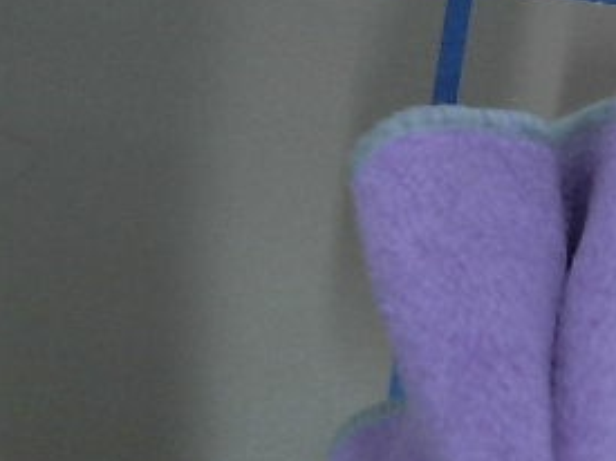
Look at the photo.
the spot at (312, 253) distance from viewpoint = 41 centimetres
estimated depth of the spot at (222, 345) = 42 centimetres
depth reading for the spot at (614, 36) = 40 centimetres
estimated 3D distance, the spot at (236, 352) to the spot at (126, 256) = 6 centimetres
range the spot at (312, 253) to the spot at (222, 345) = 5 centimetres
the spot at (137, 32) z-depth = 40 centimetres
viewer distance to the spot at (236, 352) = 42 centimetres
